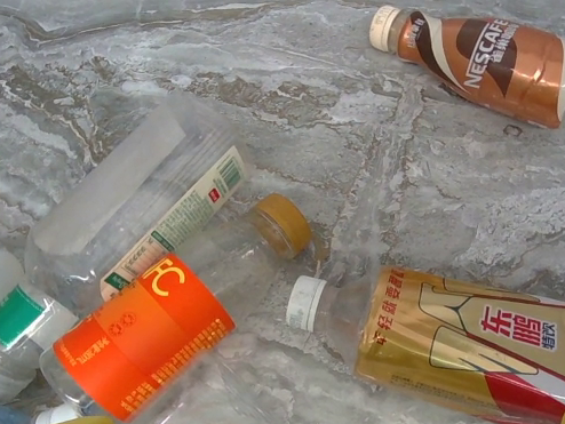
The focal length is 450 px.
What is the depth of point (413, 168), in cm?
33.1
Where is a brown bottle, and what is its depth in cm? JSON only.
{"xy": [487, 65], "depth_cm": 30.9}
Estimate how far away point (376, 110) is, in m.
0.351
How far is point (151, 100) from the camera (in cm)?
35.5
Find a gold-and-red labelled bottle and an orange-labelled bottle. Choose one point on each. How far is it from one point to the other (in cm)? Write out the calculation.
Gold-and-red labelled bottle: pixel (493, 345), depth: about 21.5 cm
Orange-labelled bottle: pixel (145, 334), depth: about 22.3 cm
Difference across the image: about 17.2 cm
Depth difference = 22.3 - 21.5 = 0.8 cm
Distance = sqrt(difference across the image^2 + depth difference^2) = sqrt(17.2^2 + 0.8^2) = 17.2 cm
